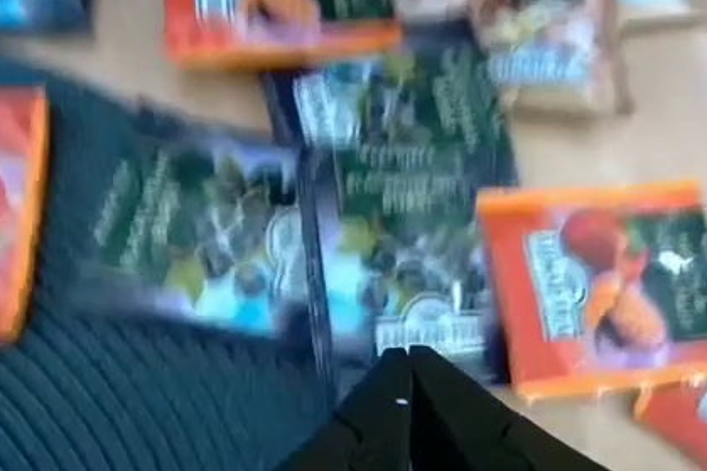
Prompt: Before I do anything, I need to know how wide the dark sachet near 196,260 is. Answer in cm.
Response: 6.0cm

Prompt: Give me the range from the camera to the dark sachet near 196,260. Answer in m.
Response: 0.154m

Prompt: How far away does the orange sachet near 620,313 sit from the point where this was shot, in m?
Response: 0.162m

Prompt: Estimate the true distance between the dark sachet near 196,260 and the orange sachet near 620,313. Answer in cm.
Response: 12.5cm

